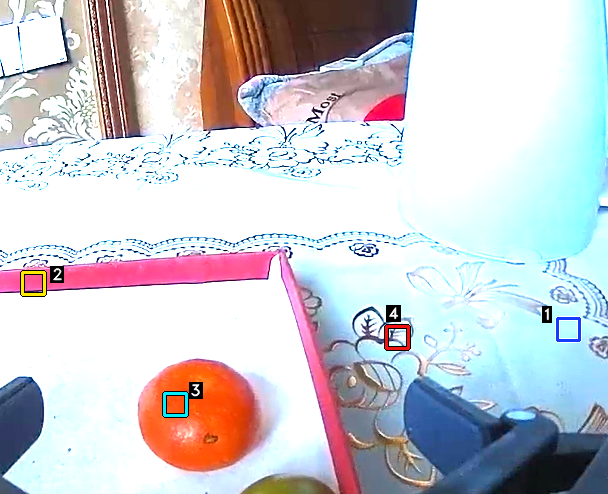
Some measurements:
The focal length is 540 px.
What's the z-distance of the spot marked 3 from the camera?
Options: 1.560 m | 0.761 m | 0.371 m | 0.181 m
0.181 m
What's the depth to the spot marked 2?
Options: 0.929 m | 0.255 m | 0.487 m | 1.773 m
0.255 m
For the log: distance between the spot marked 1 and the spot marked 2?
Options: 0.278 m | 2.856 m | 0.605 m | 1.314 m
0.278 m
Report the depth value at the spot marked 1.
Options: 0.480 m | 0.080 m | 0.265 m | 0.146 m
0.265 m
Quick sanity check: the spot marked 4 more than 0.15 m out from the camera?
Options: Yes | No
Yes
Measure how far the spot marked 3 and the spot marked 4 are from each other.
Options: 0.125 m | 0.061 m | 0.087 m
0.125 m
